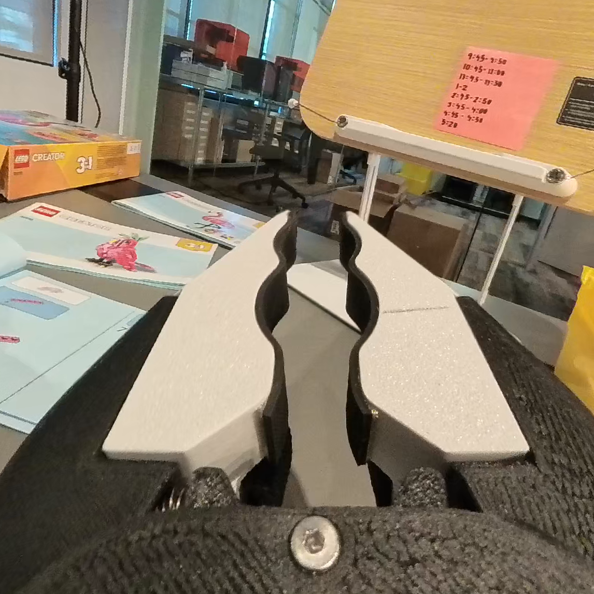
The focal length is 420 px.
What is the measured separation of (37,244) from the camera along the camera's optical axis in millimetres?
382

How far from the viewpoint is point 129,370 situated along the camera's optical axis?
0.082 metres

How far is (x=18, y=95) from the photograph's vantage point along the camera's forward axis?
2935 millimetres

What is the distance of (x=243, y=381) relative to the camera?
78mm

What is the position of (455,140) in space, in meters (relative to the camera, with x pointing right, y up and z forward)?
(0.140, 0.139, 0.346)

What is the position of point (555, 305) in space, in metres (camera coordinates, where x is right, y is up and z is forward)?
(1.839, -0.040, 2.886)

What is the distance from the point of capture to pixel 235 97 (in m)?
4.055

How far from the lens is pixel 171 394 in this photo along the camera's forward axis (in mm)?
77

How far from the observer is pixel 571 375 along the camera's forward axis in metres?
0.305

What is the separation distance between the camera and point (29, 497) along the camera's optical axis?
6.4 cm

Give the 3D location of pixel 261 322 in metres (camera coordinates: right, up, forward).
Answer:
(-0.007, -0.005, 0.091)

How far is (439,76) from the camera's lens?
354mm
